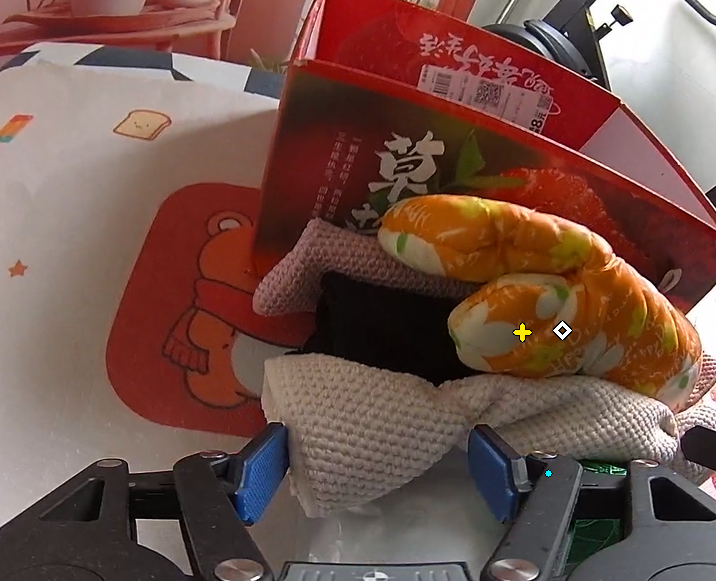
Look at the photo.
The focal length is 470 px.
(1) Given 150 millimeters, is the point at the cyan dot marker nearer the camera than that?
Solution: yes
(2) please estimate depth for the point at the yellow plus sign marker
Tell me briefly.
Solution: Close to 156 millimeters.
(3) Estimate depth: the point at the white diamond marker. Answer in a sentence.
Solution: It's 157 millimeters away.
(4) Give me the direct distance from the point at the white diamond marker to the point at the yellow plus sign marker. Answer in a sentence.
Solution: That's roughly 16 millimeters.
